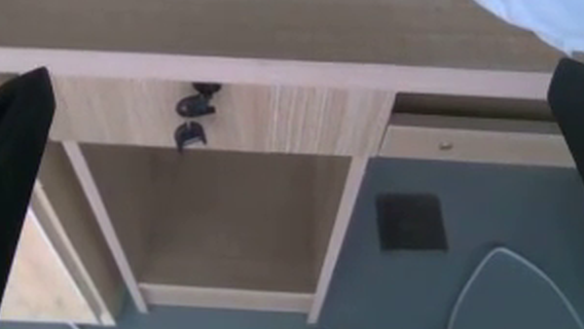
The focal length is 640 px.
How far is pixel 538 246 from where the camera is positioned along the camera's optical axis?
43.49 inches

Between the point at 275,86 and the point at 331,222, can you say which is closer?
the point at 275,86

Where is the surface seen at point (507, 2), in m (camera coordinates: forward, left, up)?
(0.416, -0.138, 0.103)

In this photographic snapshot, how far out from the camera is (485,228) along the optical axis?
3.651 ft

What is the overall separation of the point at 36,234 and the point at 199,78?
321 mm

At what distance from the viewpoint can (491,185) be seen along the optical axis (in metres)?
1.156

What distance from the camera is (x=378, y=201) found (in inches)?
44.30

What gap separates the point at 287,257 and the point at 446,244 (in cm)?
30.4

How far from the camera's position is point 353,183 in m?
0.635

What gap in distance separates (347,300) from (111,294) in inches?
14.25

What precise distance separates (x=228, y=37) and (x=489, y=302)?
77.3 cm

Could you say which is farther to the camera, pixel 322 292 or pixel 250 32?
pixel 322 292

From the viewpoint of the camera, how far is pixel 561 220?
1131mm

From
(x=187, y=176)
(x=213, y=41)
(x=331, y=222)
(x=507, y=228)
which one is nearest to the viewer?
(x=213, y=41)

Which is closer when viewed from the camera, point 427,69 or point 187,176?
point 427,69

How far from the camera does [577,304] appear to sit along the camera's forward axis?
3.469 ft

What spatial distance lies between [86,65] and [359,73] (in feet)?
0.597

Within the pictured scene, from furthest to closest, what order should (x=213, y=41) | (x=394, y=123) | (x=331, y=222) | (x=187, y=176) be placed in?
(x=187, y=176) → (x=331, y=222) → (x=394, y=123) → (x=213, y=41)

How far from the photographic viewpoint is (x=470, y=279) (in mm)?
1067

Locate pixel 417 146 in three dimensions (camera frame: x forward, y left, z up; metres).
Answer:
(0.545, -0.106, 0.015)

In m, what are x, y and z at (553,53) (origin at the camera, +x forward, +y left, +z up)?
(0.446, -0.178, 0.076)

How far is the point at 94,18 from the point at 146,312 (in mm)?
662

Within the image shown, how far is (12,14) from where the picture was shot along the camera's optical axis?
42.5 cm
